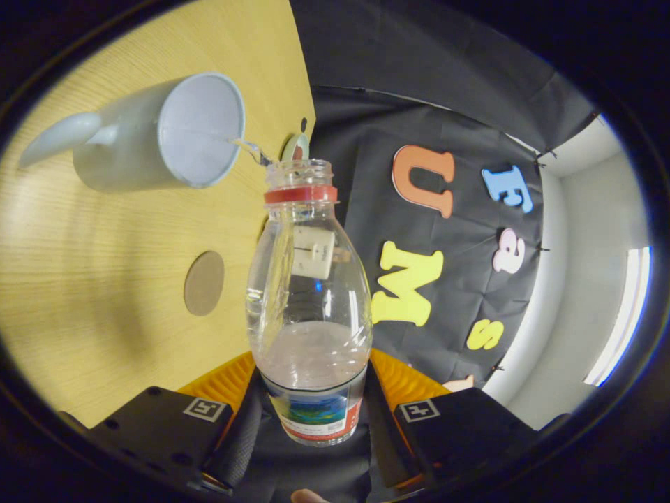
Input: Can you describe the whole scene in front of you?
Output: My gripper is around a clear plastic container with a red ring at its neck, beside a light wooden surface with a pale blue-grey cup and a round brown disc on it. Black fabric hangs in the background with colourful letters on it, including U, M, F, a and s. A white wall and a bright light are visible at the right.
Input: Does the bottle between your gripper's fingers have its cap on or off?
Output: The bottle's cap is off, leaving its mouth open.
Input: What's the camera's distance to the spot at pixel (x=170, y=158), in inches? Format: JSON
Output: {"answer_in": 3.1}
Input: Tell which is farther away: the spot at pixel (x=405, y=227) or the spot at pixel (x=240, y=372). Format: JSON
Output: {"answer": "spot at pixel (x=405, y=227)"}
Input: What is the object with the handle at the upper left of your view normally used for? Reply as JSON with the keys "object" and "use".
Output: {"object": "mug", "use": "holding drinks"}
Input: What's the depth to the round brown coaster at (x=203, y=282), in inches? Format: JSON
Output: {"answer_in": 11.3}
